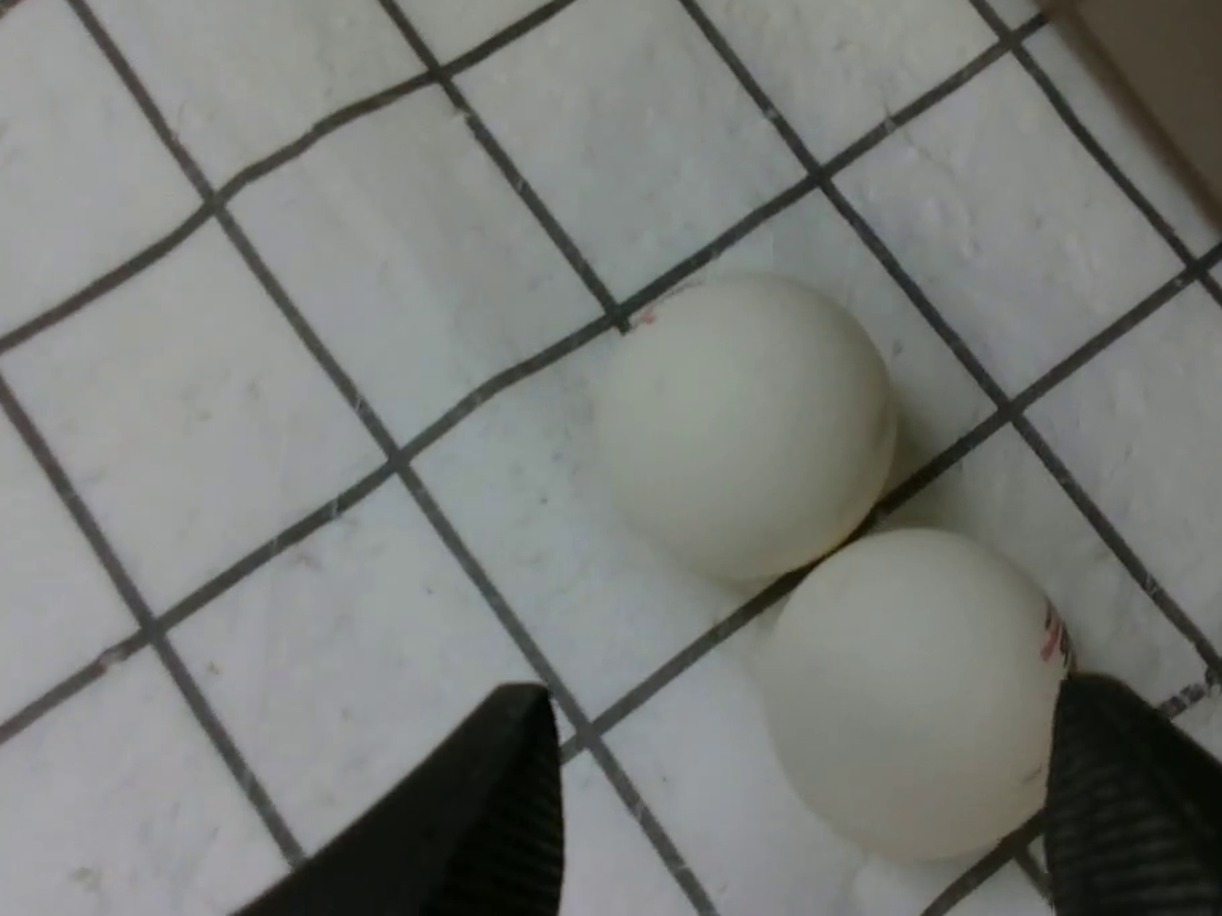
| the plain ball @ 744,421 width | 3.8 centimetres |
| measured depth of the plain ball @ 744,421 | 14.7 centimetres |
